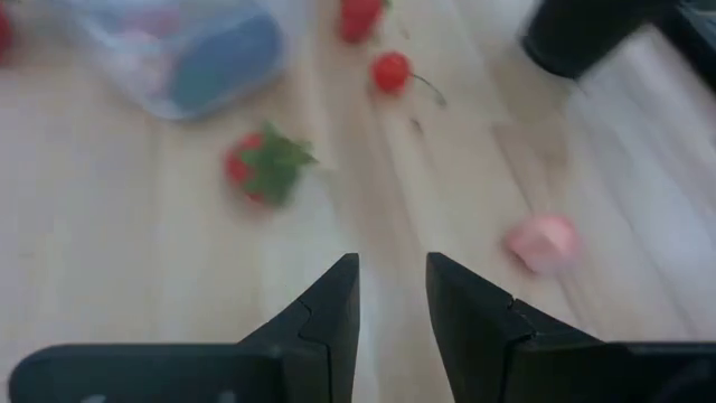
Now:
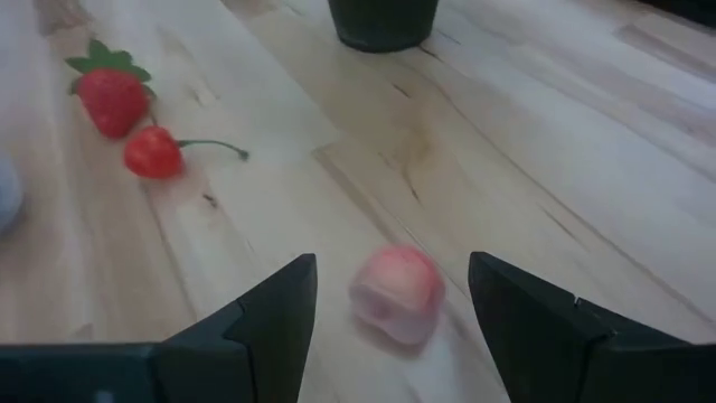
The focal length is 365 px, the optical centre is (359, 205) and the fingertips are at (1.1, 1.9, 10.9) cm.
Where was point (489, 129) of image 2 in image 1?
[607, 166]
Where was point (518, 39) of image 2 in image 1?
[646, 110]
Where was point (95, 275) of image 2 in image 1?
[334, 141]
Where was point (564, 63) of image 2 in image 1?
[670, 143]
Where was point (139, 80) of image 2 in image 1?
[380, 3]
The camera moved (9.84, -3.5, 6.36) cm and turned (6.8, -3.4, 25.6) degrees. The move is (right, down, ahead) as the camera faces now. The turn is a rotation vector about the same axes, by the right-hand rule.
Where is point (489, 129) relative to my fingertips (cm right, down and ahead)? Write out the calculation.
Same point in image 1: (607, 166)
Lens distortion: small
With the camera's turn undone = (607, 166) rotated by (-6.8, 3.4, -25.6) degrees = (600, 98)
Shift in x = 600 − 489 = 111 px
Pixels from centre = 600 − 359 = 241 px
Depth = (focal length × move right − pixels from centre × move ahead) / shift = (365 × 9.84 − 241 × 6.36) / 111 = (3591.6 − 1532.76) / 111 = 2058.84 / 111 = 18.5 cm
Right of the camera = (x − centre x) × depth / focal length = (489 − 359) × 18.5 / 365 = 6.6 cm
Down from the camera = (y − centre y) × depth / focal length = (129 − 205) × 18.5 / 365 = -3.9 cm
From the fingertips = (right, down, depth) − fingertips = (6.6, -3.9, 18.5) − (1.1, 1.9, 10.9) = (5.5, -5.8, 7.6) cm
Would closing now pinch that exact spot? no
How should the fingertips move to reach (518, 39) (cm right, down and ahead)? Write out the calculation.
Same point in image 1: (646, 110)
Lens distortion: small
With the camera's turn undone = (646, 110) rotated by (-6.8, 3.4, -25.6) degrees = (607, 32)
Shift in x = 607 − 518 = 89 px
Pixels from centre = 607 − 359 = 248 px
Depth = (focal length × move right − pixels from centre × move ahead) / shift = (365 × 9.84 − 248 × 6.36) / 89 = (3591.6 − 1577.28) / 89 = 2014.32 / 89 = 22.6 cm
Right of the camera = (x − centre x) × depth / focal length = (518 − 359) × 22.6 / 365 = 9.8 cm
Down from the camera = (y − centre y) × depth / focal length = (39 − 205) × 22.6 / 365 = -10.3 cm
From the fingertips = (right, down, depth) − fingertips = (9.8, -10.3, 22.6) − (1.1, 1.9, 10.9) = (8.7, -12.2, 11.7) cm
Would closing now pinch that exact spot? no
